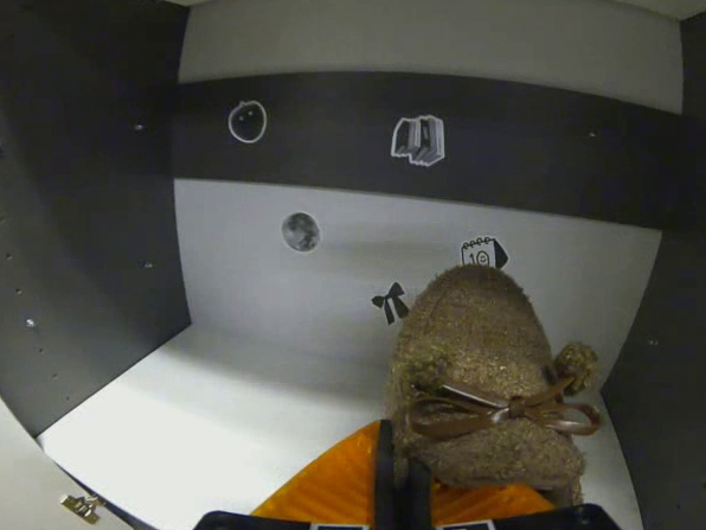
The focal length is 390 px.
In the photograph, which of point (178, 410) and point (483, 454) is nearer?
point (483, 454)

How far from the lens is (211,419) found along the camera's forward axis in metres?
0.303

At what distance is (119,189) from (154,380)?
0.218 m

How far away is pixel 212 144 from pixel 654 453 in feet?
1.685

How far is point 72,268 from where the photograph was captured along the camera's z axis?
268 mm

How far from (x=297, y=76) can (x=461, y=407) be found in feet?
1.058

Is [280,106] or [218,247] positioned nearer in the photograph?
[280,106]

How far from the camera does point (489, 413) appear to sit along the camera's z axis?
11.7 cm

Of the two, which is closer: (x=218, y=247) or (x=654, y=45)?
(x=654, y=45)

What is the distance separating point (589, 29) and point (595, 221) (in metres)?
0.199

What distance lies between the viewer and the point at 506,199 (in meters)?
0.294

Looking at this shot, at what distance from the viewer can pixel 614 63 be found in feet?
0.721

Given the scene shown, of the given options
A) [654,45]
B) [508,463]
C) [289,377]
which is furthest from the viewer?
[289,377]

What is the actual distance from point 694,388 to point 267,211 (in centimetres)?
40.6

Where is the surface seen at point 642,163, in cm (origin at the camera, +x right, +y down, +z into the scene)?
(24.7, -9.9, 24.4)

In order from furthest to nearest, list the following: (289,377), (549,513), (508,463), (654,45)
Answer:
(289,377) > (654,45) > (508,463) > (549,513)

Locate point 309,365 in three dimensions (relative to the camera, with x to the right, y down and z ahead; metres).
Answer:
(-0.048, 0.123, 0.394)

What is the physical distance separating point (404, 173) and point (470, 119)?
77 millimetres

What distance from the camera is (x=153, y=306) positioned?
38.1 centimetres

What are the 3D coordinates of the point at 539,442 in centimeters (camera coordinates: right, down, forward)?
(6.0, 6.9, 10.3)

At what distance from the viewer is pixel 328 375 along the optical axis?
0.381m

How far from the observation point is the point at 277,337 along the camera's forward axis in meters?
0.416

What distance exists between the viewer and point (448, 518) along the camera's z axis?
0.075m
